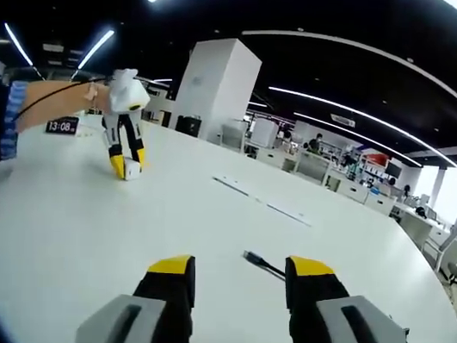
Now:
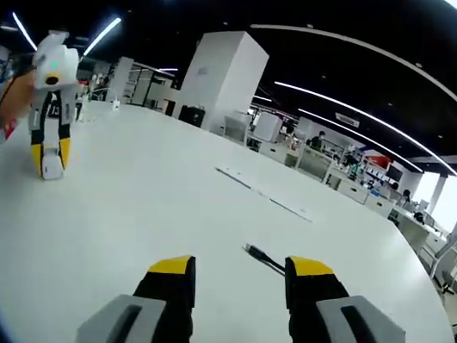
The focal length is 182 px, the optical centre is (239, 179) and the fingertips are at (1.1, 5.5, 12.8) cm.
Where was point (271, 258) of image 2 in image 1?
[269, 263]
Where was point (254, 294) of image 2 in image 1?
[253, 299]
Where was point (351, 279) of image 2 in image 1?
[351, 280]
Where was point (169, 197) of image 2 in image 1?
[167, 208]
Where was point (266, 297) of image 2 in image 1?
[265, 302]
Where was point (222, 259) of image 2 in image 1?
[221, 267]
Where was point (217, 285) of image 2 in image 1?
[216, 292]
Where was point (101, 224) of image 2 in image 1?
[103, 234]
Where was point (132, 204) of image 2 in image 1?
[132, 215]
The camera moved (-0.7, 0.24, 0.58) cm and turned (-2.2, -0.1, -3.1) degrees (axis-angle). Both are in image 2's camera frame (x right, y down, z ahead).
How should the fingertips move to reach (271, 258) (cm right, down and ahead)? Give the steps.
Same point in image 1: (269, 263)
Lens distortion: small
Without the rotation = (269, 263) rotated by (2.2, 0.1, 3.1) degrees = (264, 256)
Disparity in x = 264 − 271 = -7 px, too small to triangulate
Depth ≈ 22.5 cm
Right of the camera ≈ 4.3 cm
Down from the camera ≈ 10.6 cm
Offset = (right, down, depth) − fingertips = (4.3, 10.6, 22.5) − (1.1, 5.5, 12.8) = (3.2, 5.1, 9.7) cm
Between the fingers? no
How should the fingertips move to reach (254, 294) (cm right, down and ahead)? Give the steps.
Same point in image 1: (253, 299)
Lens distortion: too large to triangulate
Depth ≈ 15.8 cm
Right of the camera ≈ 1.5 cm
Down from the camera ≈ 11.6 cm
Offset = (right, down, depth) − fingertips = (1.5, 11.6, 15.8) − (1.1, 5.5, 12.8) = (0.4, 6.1, 3.0) cm
Between the fingers? no
